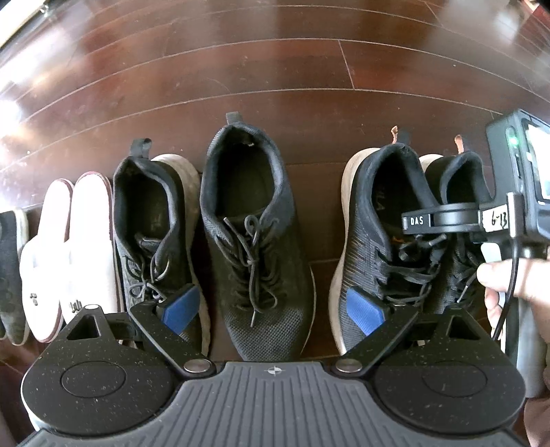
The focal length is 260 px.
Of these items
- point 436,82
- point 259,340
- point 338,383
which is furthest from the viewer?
point 436,82

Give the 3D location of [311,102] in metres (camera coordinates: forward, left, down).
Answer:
(0.313, -0.049, -0.174)

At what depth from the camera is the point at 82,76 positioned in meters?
0.332

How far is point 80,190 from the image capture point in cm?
28.7

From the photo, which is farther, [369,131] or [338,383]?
[369,131]

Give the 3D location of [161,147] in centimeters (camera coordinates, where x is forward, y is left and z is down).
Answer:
(31.1, 15.4, -11.5)

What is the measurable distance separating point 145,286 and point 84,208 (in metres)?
0.178

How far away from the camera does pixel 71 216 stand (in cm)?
28.4

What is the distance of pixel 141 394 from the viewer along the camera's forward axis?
0.152ft

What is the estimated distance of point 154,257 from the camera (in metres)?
0.216

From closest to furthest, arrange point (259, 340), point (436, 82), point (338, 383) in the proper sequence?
point (338, 383) → point (259, 340) → point (436, 82)

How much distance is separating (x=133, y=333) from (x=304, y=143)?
28.5 cm

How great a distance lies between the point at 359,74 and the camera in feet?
1.040

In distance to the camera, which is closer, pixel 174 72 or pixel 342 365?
pixel 342 365

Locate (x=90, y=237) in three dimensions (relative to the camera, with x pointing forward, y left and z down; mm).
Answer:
(279, 248, 6)

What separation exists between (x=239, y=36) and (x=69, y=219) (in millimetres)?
391

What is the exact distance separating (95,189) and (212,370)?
0.334 meters

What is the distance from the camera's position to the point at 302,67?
320 millimetres

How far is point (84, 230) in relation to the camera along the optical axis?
0.280 metres

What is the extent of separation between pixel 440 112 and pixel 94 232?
0.535 metres

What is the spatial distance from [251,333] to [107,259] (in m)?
0.203

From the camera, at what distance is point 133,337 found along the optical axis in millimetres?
85
